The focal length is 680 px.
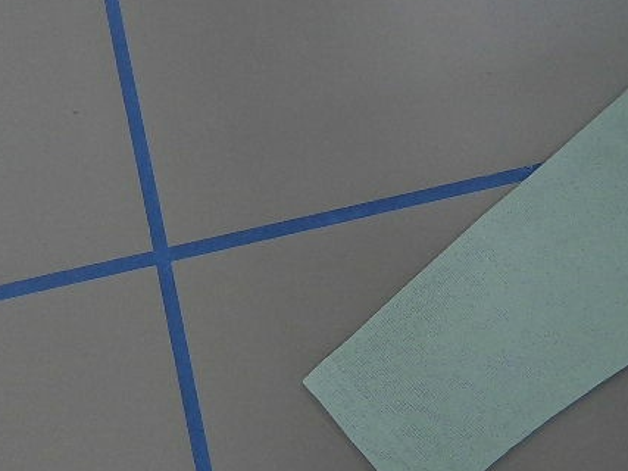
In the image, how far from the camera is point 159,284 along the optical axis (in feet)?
1.518

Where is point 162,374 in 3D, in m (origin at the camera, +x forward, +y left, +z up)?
(0.454, 0.099, -0.091)

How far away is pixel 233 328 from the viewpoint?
18.12 inches

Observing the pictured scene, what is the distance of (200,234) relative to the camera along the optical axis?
46.9 centimetres

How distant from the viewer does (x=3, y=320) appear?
455mm

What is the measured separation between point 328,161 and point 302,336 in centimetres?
12.3

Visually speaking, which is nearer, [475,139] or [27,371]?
[27,371]

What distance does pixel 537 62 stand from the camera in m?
0.499

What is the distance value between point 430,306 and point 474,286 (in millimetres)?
34

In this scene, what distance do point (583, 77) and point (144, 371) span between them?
0.375 meters

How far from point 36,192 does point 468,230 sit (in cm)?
29.8

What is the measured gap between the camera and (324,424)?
45.3 centimetres

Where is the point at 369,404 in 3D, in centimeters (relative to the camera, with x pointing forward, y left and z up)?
(45.4, -3.7, -11.1)

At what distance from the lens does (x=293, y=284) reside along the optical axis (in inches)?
18.37

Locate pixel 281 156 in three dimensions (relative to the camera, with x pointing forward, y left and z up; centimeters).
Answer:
(48.0, 2.3, 5.5)

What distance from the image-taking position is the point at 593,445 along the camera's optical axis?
0.458 meters

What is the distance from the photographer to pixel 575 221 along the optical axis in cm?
48.1

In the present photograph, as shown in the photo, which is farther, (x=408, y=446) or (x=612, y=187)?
(x=612, y=187)

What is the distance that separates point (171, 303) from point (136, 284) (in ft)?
0.088

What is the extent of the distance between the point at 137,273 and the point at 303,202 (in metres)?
0.122

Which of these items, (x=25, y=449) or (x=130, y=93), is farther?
(x=130, y=93)
